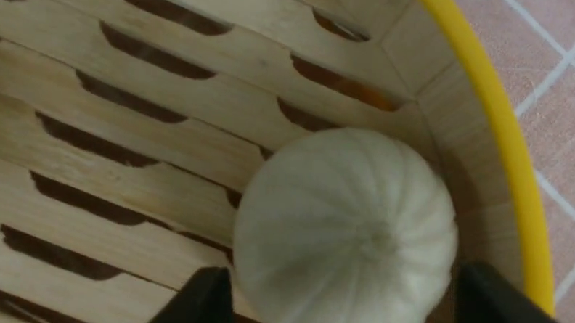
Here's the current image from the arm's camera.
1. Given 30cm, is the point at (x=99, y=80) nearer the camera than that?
yep
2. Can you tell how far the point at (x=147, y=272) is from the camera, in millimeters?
162mm
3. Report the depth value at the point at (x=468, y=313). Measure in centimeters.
10.7cm
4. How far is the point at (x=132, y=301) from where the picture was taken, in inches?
6.3in
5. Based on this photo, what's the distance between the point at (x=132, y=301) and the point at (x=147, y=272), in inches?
0.3in
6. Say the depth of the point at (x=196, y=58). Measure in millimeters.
176mm
